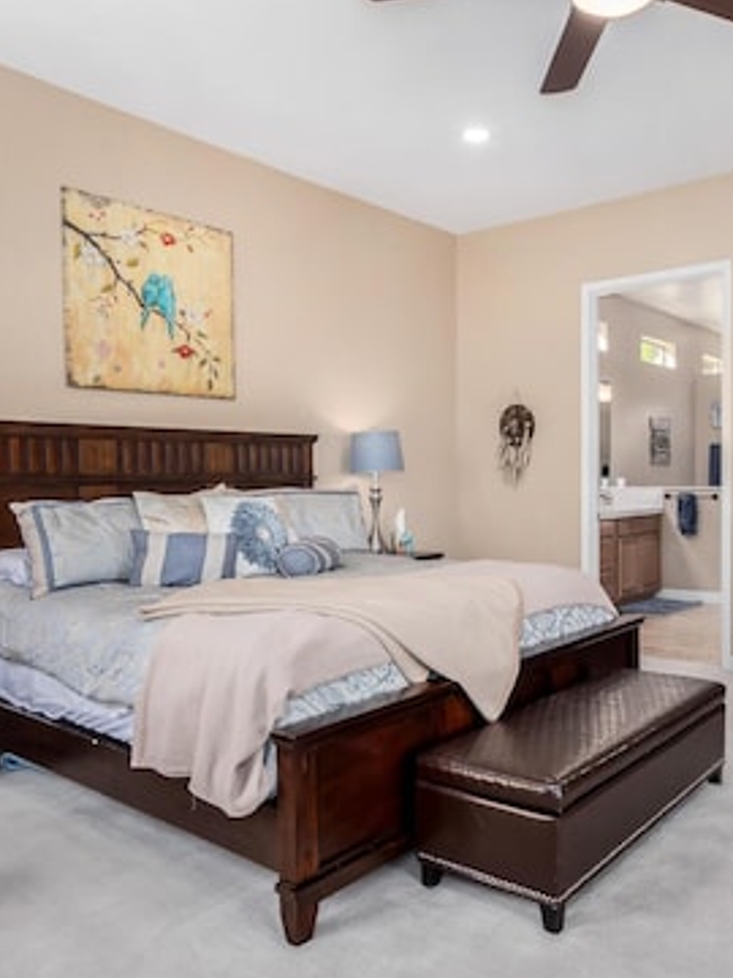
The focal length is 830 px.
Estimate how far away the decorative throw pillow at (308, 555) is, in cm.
365.5
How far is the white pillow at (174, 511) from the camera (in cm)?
364.8
